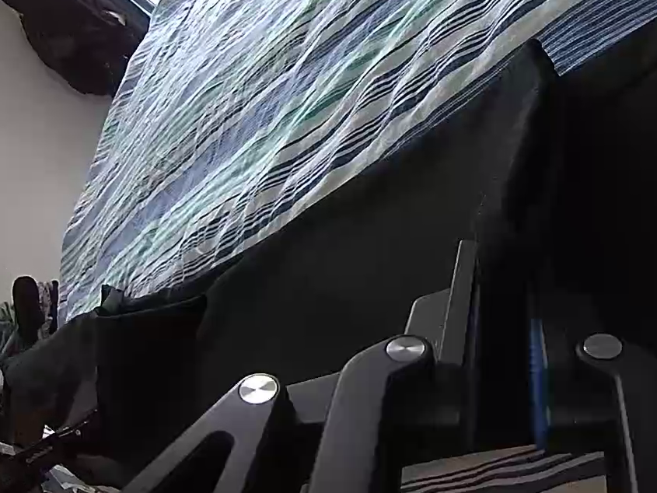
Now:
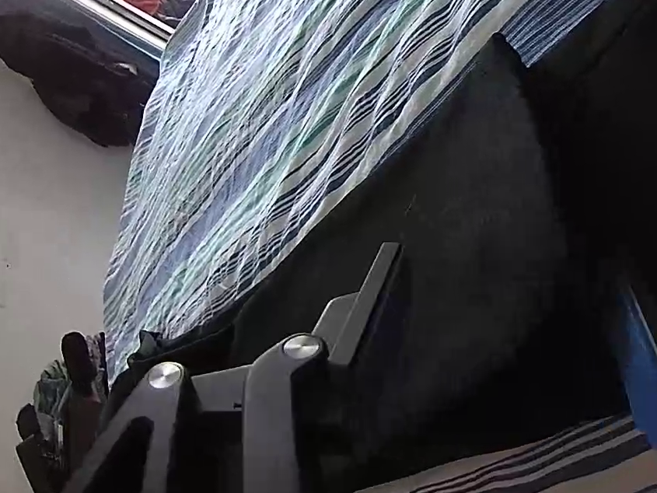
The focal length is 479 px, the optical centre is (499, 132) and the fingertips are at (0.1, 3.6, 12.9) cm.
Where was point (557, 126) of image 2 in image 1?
[586, 135]
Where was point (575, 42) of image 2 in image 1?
[622, 53]
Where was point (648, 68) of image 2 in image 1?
out of view
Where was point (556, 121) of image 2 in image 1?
[586, 130]
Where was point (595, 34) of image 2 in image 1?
[646, 48]
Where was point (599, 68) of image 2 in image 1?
[645, 81]
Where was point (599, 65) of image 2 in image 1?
[646, 79]
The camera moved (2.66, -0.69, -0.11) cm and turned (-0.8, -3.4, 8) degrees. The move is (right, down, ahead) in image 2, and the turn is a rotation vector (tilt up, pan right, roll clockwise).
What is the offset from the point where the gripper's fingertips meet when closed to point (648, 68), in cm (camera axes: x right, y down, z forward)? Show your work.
Match in image 1: out of view, so can't triangulate
Estimated depth ≈ 14.5 cm
Right of the camera ≈ 4.7 cm
Down from the camera ≈ -2.0 cm
Offset = (right, down, depth) - fingertips = (4.7, -2.0, 14.5) - (0.1, 3.6, 12.9) = (4.6, -5.6, 1.6) cm
Between the fingers? no
